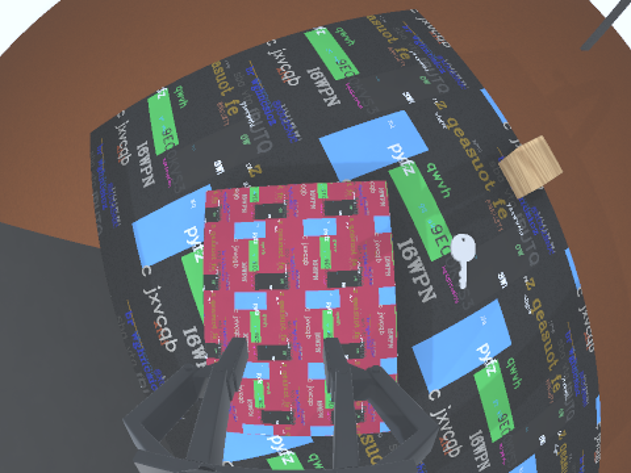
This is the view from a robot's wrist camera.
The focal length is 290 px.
Operator: What's the forward offset of the key from the fingertips along the tool axis?
Robot: about 9.6 centimeters
Operator: Could you tell me how far to the left or right the box seen at (299,296) is from the fingers?
Robot: right: 0.7 centimeters
Operator: Quick sanity check: is the block seen at (530,167) closer than 60 centimeters to the end effector tips?
Robot: yes
Operator: How far are you from pixel (359,313)? Measure from the fingertips.
Robot: about 7.9 centimeters
Operator: Determine whether the gripper is lined up with pixel (356,340) to a tolerance of 2 centimeters.
Robot: no
Operator: How far is the box seen at (299,296) beyond where the jaws currently end, along the gripper axis?
Robot: about 6.6 centimeters
Operator: Where is pixel (572,322) relative to my fingertips, in my own frame?
Robot: right: 32.1 centimeters, down: 4.9 centimeters, forward: 5.8 centimeters
